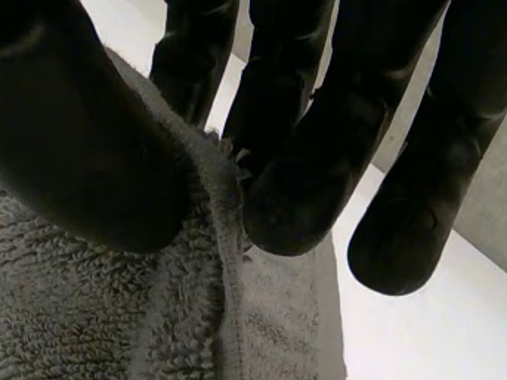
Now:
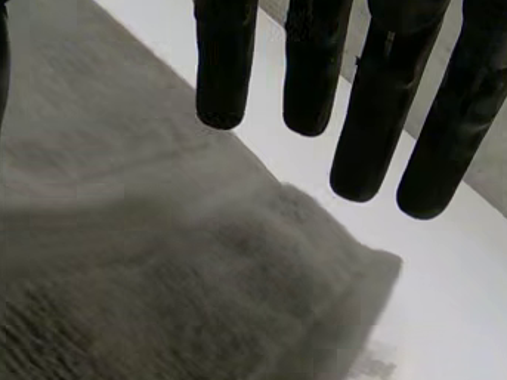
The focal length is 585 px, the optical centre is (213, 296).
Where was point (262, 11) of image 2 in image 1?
[481, 253]
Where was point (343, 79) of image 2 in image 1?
out of view
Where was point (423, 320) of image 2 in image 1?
out of view
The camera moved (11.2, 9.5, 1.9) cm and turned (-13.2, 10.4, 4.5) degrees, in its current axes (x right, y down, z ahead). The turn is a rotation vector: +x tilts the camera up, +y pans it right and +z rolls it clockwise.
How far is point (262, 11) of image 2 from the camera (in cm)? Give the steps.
In image 1: (481, 253)
Lens distortion: small
Without the rotation = (481, 253) rotated by (13.2, -10.4, -4.5) degrees = (361, 103)
Disparity in x = 361 - 262 = 99 px
Pixels from centre = 361 - 213 = 148 px
Depth = (focal length × move right - pixels from centre × move ahead) / disparity = (585 × 11.2 - 148 × 1.9) / 99 = (6552 - 281.2) / 99 = 6270.8 / 99 = 63.3 cm
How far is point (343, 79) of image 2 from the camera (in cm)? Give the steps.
In image 1: out of view, so can't triangulate
Depth ≈ 61.8 cm
